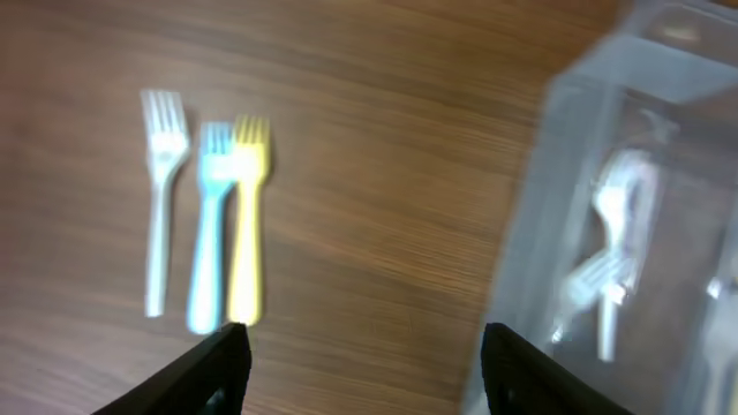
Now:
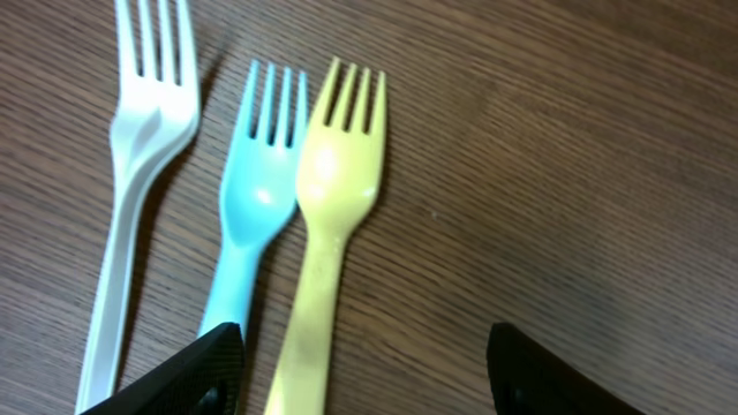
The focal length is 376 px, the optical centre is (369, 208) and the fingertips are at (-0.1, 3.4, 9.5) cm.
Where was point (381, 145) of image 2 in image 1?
[268, 148]
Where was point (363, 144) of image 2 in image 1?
[261, 148]
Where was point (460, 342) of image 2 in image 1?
[321, 230]
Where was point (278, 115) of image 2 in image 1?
[223, 142]
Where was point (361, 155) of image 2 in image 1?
[259, 152]
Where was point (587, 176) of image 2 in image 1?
[360, 149]
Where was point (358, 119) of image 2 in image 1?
[257, 138]
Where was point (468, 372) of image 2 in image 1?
[327, 244]
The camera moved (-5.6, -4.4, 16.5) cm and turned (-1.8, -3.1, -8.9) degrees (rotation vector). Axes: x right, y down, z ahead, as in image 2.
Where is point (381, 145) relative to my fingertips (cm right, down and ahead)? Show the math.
Match in image 1: (268, 148)
Lens distortion: small
Without the rotation = (268, 148) rotated by (1.8, 3.1, 8.9) degrees = (300, 123)
Shift in x = 300 - 381 = -81 px
Pixels from centre = 300 - 369 = -69 px
Depth = (focal length × move right - pixels from centre × move ahead) / shift = (376 × (-5.6) - (-69) × 16.5) / (-81) = (-2105.6 - (-1138.5)) / (-81) = -967.1 / (-81) = 11.9 cm
Right of the camera = (x - centre x) × depth / focal length = (381 - 369) × 11.9 / 376 = 0.4 cm
Down from the camera = (y - centre y) × depth / focal length = (145 - 208) × 11.9 / 376 = -2.0 cm
Offset = (right, down, depth) - fingertips = (0.4, -2.0, 11.9) - (-0.1, 3.4, 9.5) = (0.5, -5.4, 2.4) cm
Between the fingers? no
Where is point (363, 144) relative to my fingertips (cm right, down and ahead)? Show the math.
Match in image 1: (261, 148)
Lens distortion: small
Without the rotation = (261, 148) rotated by (1.8, 3.1, 8.9) degrees = (293, 122)
Shift in x = 293 - 363 = -70 px
Pixels from centre = 293 - 369 = -76 px
Depth = (focal length × move right - pixels from centre × move ahead) / shift = (376 × (-5.6) - (-76) × 16.5) / (-70) = (-2105.6 - (-1254)) / (-70) = -851.6 / (-70) = 12.2 cm
Right of the camera = (x - centre x) × depth / focal length = (363 - 369) × 12.2 / 376 = -0.2 cm
Down from the camera = (y - centre y) × depth / focal length = (144 - 208) × 12.2 / 376 = -2.1 cm
Offset = (right, down, depth) - fingertips = (-0.2, -2.1, 12.2) - (-0.1, 3.4, 9.5) = (-0.1, -5.5, 2.7) cm
Between the fingers? no
